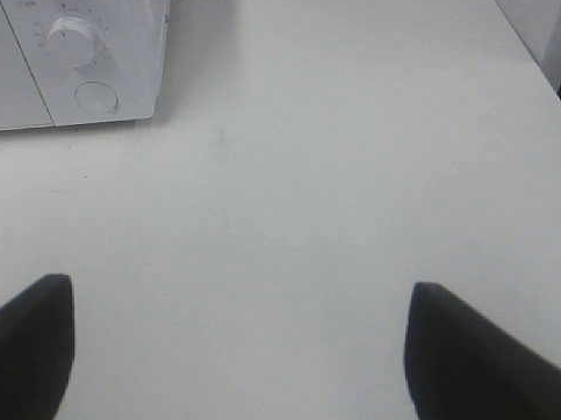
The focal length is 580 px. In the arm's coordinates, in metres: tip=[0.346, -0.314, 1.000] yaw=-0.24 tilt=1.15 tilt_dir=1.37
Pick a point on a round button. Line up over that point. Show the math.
Round button: at (94, 96)
Going straight down, the gripper lands: below the picture
Gap right in the picture ~ -0.139 m
Gap up in the picture ~ 0.336 m
Picture right, in the arm's axes = (cos(yaw), sin(yaw)) = (cos(-0.24), sin(-0.24)) = (0.971, -0.238)
Picture up, in the arm's axes = (-sin(yaw), cos(yaw)) = (0.238, 0.971)
Move = gap right * picture right + gap up * picture up = -0.139 * (0.971, -0.238) + 0.336 * (0.238, 0.971) = (-0.055, 0.359) m
New position = tip + move = (0.346, -0.314) + (-0.055, 0.359) = (0.291, 0.045) m
Length of the move = sqrt((-0.055)**2 + 0.359**2) = 0.363 m
Lined up before the move (within 0.02 m)? 0.363 >= 0.02, so no
